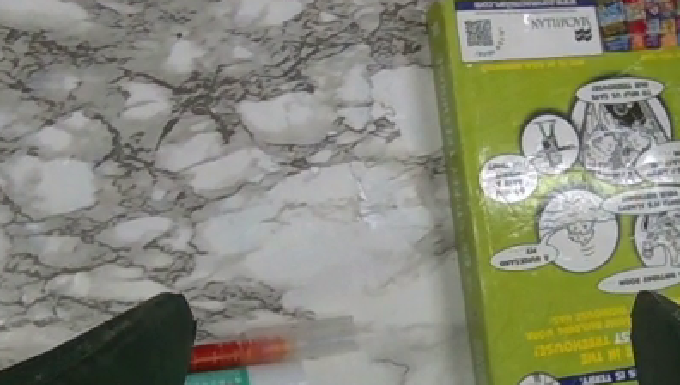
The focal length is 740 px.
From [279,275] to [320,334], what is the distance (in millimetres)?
29

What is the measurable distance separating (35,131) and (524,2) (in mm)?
207

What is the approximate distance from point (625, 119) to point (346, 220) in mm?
134

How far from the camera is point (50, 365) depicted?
0.359ft

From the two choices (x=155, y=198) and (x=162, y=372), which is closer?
(x=162, y=372)

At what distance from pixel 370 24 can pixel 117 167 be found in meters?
0.124

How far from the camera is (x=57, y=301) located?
287 mm

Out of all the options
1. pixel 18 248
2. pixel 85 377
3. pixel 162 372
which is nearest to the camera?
pixel 85 377

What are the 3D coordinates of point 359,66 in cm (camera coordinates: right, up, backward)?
(1.0, 5.6, -33.2)

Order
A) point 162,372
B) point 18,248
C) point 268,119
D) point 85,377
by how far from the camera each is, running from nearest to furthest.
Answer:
point 85,377
point 162,372
point 18,248
point 268,119

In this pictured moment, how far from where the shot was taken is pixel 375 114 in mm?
330

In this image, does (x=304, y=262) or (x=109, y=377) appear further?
(x=304, y=262)

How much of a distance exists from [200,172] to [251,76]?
4.6 cm

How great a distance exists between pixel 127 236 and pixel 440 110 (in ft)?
0.466

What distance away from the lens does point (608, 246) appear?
31.2 cm

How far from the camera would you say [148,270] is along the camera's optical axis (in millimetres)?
297

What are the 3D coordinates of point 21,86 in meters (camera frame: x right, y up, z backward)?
(-0.117, 0.039, -0.296)

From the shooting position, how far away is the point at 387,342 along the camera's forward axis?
0.316 m

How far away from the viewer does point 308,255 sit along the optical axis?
0.313 meters

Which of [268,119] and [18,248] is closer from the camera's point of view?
[18,248]

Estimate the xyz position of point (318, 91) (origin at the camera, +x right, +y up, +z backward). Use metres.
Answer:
(-0.008, 0.043, -0.325)

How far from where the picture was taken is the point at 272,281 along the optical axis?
308 millimetres

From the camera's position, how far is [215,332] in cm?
29.9
